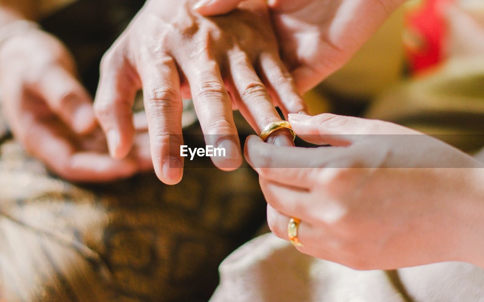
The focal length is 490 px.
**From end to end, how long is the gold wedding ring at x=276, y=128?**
~1.9 centimetres

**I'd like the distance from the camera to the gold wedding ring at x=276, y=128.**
~30.6 centimetres

